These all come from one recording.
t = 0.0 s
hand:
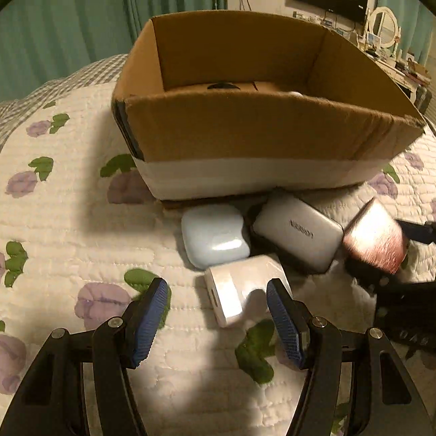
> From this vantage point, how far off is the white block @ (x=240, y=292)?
Approx. 12.3 cm.
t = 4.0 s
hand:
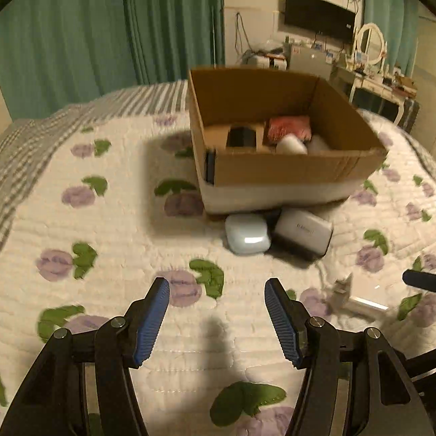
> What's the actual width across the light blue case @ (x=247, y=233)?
Approx. 4.5 cm.
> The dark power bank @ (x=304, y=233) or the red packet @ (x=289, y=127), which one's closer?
The dark power bank.
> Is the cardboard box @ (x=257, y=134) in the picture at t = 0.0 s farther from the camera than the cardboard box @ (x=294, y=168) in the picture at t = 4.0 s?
No.
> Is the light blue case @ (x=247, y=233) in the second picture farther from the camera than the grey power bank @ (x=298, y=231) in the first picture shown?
Yes.
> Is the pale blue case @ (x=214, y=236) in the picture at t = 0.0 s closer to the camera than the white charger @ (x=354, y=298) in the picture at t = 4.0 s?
Yes.
